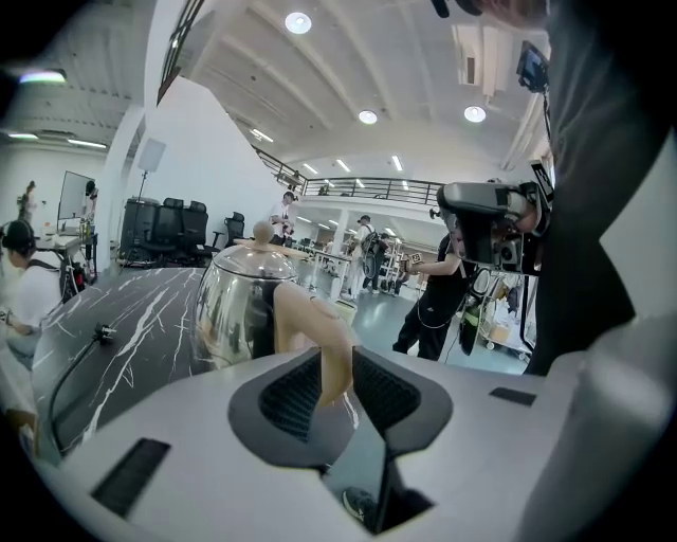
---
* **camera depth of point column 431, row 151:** 4.12 meters.
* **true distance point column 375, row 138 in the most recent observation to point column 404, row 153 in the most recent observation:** 1.23 meters.
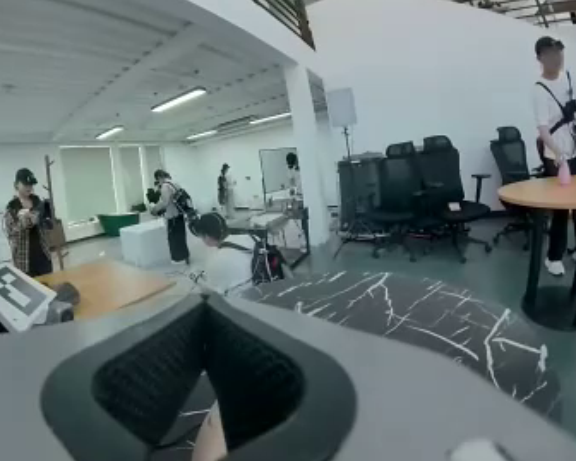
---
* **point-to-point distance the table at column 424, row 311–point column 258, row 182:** 5.22 meters.
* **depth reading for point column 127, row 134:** 4.43 meters.
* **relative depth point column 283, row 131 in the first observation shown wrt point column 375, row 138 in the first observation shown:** 0.81 meters.
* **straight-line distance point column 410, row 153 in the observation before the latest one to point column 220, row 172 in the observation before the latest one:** 5.68 meters.
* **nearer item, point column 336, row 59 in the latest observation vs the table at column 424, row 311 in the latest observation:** The table at column 424, row 311 in the latest observation.
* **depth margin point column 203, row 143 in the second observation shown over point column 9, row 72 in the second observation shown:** 3.70 meters.
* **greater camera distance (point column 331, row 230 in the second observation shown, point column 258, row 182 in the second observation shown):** Point column 258, row 182 in the second observation shown.
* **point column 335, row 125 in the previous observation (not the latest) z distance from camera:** 4.93 meters.
